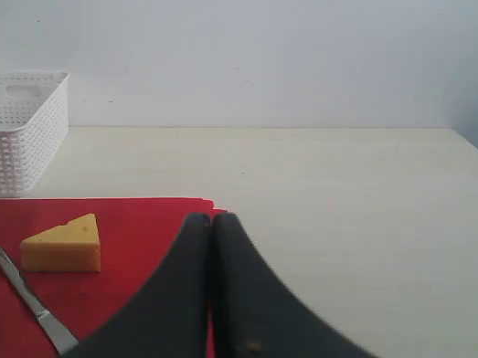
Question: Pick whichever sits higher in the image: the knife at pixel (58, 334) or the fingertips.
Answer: the fingertips

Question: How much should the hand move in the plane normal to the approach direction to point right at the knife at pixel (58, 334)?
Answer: left by 11.1 cm / down by 20.2 cm

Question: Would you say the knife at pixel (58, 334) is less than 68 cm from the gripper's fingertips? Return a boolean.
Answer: true

